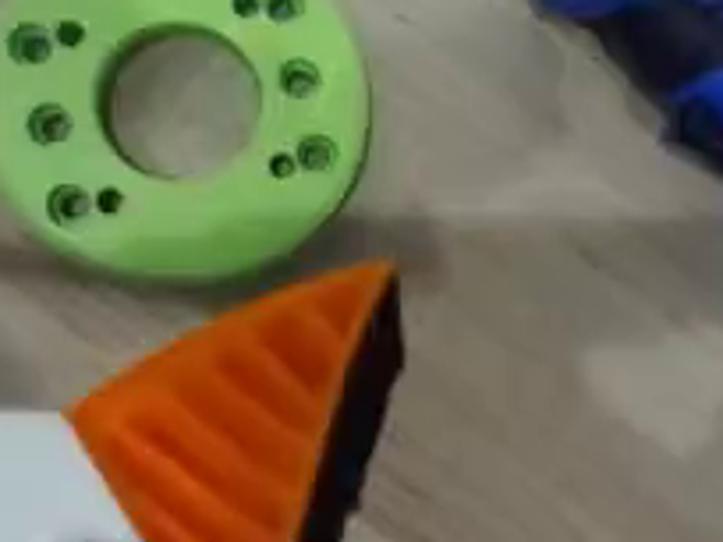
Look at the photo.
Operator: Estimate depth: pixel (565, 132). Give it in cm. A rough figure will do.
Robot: about 35 centimeters
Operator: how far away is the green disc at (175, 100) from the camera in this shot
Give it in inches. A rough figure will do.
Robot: about 13 inches
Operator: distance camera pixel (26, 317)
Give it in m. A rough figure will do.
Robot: about 0.34 meters
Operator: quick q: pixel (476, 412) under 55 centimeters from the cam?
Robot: yes
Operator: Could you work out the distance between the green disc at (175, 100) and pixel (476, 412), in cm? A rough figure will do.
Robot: about 11 centimeters
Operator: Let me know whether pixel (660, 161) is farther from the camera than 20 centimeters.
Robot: yes
